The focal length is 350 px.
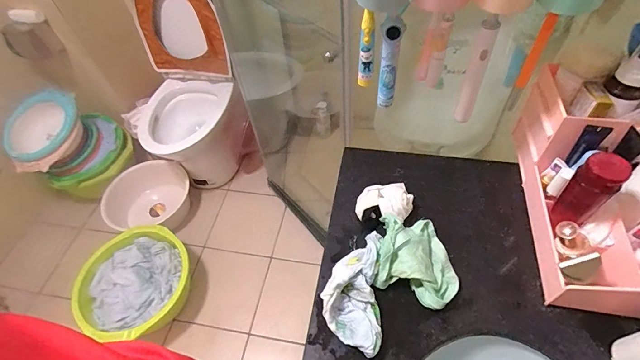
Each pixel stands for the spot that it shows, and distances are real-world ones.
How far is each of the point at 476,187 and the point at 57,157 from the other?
66.11 inches

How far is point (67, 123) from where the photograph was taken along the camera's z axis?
1457mm

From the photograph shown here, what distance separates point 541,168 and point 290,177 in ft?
4.032

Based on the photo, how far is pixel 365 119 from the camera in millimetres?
1730

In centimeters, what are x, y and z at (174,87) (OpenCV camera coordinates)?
(-64.9, -41.3, 154.1)

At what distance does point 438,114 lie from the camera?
1.451m

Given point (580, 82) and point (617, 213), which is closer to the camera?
point (617, 213)

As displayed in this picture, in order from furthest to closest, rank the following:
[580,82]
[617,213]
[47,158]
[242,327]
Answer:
[47,158]
[242,327]
[580,82]
[617,213]

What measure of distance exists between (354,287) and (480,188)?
0.946 ft

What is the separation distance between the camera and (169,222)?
1.646 metres

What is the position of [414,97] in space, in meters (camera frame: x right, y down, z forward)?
(0.386, -0.336, 1.414)

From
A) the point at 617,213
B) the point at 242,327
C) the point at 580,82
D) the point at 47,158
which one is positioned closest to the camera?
the point at 617,213

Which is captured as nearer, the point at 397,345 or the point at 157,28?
the point at 397,345

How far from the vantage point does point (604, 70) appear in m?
0.496

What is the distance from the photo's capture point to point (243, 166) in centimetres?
171.0

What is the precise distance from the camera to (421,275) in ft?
1.606

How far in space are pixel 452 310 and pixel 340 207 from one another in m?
0.237

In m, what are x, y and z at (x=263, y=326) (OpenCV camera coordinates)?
(-0.209, 0.538, 1.270)

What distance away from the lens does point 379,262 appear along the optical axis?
0.499 metres

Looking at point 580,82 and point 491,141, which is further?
point 491,141

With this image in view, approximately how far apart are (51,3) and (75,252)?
1156 millimetres

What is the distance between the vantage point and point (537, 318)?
1.575ft

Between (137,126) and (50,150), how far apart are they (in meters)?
0.357
